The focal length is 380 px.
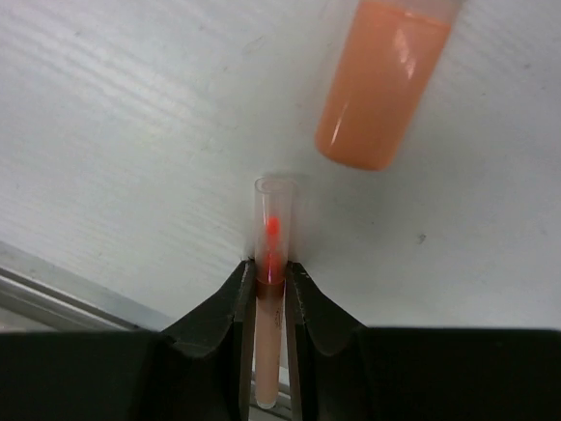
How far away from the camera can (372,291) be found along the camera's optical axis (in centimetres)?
15.1

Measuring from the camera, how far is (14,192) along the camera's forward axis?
5.38 inches

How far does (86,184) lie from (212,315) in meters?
0.08

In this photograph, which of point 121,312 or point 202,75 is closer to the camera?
point 202,75

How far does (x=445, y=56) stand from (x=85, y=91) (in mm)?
107

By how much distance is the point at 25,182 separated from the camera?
134mm

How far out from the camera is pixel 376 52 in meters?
0.10

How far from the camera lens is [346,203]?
13.1 centimetres

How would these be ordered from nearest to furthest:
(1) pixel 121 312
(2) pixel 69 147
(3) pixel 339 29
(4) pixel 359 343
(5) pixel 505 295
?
(4) pixel 359 343 → (3) pixel 339 29 → (2) pixel 69 147 → (5) pixel 505 295 → (1) pixel 121 312

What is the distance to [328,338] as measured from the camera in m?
0.07

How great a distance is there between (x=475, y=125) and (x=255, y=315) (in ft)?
0.34

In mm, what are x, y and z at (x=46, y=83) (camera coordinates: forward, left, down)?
(116, 73, -39)

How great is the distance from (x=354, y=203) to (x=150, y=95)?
0.245 feet

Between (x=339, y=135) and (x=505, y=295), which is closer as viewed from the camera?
(x=339, y=135)

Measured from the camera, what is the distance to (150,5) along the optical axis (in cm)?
10.3

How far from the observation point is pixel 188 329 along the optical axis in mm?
80

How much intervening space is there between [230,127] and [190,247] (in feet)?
0.17

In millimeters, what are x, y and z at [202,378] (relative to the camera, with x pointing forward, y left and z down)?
(47, 10, 21)

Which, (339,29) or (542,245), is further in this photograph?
(542,245)

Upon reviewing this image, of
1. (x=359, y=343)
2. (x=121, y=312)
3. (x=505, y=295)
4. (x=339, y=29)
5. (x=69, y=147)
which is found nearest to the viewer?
(x=359, y=343)

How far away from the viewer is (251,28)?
105mm

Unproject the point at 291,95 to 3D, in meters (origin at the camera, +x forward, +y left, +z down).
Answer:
(0.113, -0.003, -0.034)

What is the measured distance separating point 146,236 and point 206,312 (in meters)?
0.06
